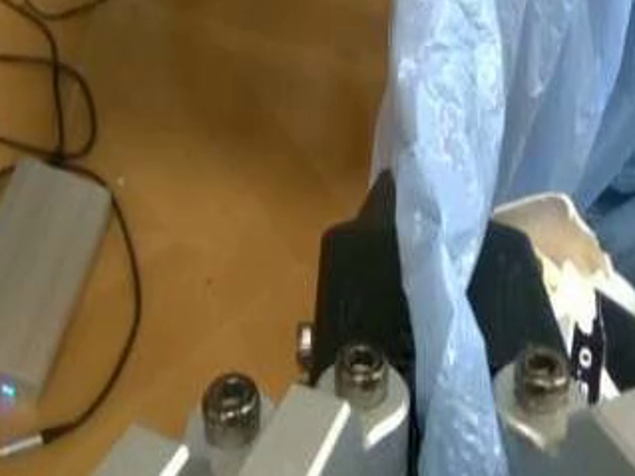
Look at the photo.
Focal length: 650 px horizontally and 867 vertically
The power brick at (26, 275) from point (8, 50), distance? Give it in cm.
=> 35.0 cm or so.
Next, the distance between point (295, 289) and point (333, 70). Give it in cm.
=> That's roughly 39.4 cm.
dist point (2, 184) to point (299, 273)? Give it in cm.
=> Just about 44.5 cm.
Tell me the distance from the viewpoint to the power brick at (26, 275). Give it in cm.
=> I'd estimate 87.9 cm.
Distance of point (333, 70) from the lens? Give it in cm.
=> About 124.5 cm.
